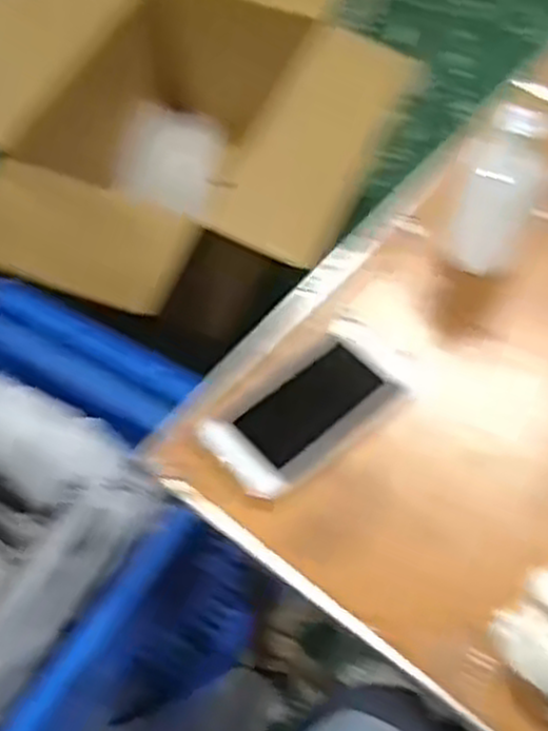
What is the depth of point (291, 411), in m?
0.616
